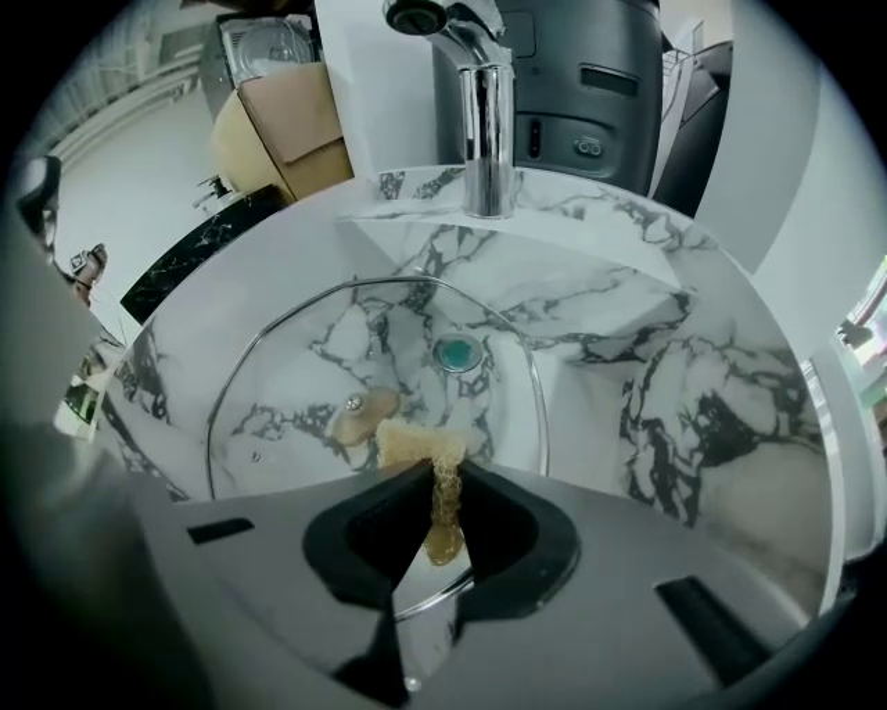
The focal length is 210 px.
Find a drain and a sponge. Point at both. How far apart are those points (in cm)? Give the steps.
Drain: at (458, 354), depth ≈ 24.1 cm
Sponge: at (412, 444), depth ≈ 10.7 cm
Offset across the image ≈ 5.9 cm
Depth offset = 24.1 - 10.7 = 13.4 cm
Total distance = √(offset across the image² + depth offset²) = √(5.9² + 13.4²) = 14.6 cm
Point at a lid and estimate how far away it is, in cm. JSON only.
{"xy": [290, 373], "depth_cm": 24.1}
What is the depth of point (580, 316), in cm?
17.2
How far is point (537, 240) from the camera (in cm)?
14.4
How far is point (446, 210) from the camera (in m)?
0.196
